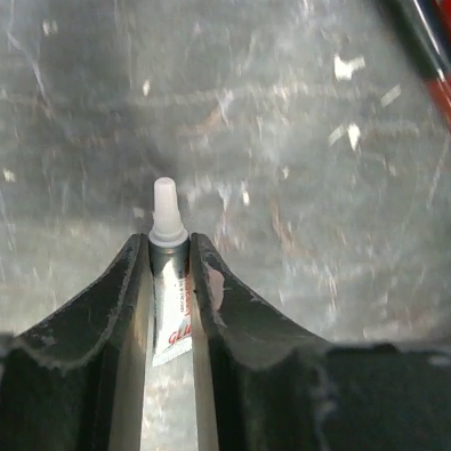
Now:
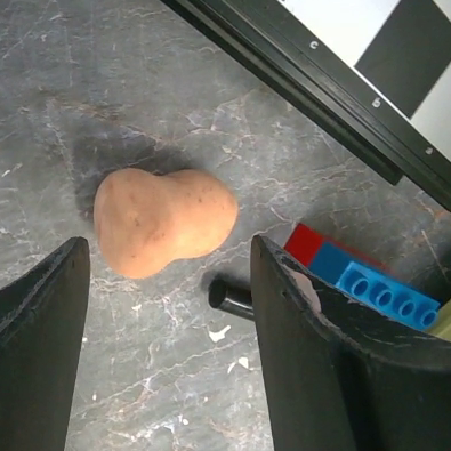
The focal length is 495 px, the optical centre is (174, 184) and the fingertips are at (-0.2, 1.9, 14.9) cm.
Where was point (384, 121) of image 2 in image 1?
out of view
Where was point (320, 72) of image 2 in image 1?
out of view
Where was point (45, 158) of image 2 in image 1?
out of view
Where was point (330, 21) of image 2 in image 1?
out of view
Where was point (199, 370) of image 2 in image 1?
[297, 117]
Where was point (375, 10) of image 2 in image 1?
out of view
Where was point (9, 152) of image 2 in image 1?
out of view
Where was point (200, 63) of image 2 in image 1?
out of view
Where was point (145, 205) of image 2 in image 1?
out of view
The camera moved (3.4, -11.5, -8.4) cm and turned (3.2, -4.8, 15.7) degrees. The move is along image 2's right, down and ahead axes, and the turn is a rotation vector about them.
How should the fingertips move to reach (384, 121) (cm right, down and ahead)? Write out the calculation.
In image 1: out of view, so can't triangulate
Depth ≈ 17.9 cm
Right of the camera = (x - centre x) * depth / focal length = (384 - 174) * 17.9 / 495 = 7.6 cm
Down from the camera = (y - centre y) * depth / focal length = (121 - 184) * 17.9 / 495 = -2.3 cm
From the fingertips = (right, down, depth) - fingertips = (7.6, -2.3, 17.9) - (-0.2, 1.9, 14.9) = (7.8, -4.2, 3.0) cm
Would the fingertips close on that exact spot? no
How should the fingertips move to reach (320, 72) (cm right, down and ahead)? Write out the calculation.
In image 1: out of view, so can't triangulate
Depth ≈ 16.3 cm
Right of the camera = (x - centre x) * depth / focal length = (320 - 174) * 16.3 / 495 = 4.8 cm
Down from the camera = (y - centre y) * depth / focal length = (72 - 184) * 16.3 / 495 = -3.7 cm
From the fingertips = (right, down, depth) - fingertips = (4.8, -3.7, 16.3) - (-0.2, 1.9, 14.9) = (5.0, -5.6, 1.4) cm
Would the fingertips close on that exact spot? no
